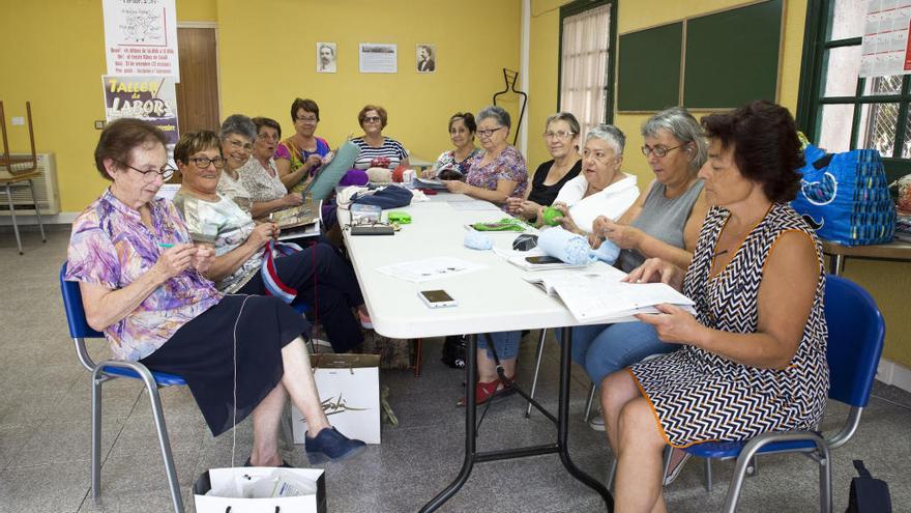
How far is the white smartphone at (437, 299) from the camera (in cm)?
159.0
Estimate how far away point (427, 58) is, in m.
7.703
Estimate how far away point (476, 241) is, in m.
2.252
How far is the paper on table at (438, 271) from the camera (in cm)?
193.6
